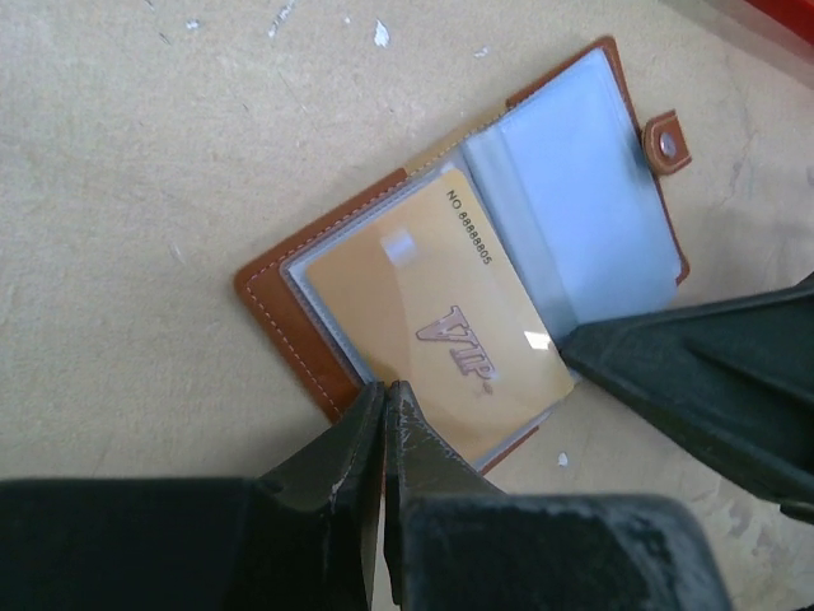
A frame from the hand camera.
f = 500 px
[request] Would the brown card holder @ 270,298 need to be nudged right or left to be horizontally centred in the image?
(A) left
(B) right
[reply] B
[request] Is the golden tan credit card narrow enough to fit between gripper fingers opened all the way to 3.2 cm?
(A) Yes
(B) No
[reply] B
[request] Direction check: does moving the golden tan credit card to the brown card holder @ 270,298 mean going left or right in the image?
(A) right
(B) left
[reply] B
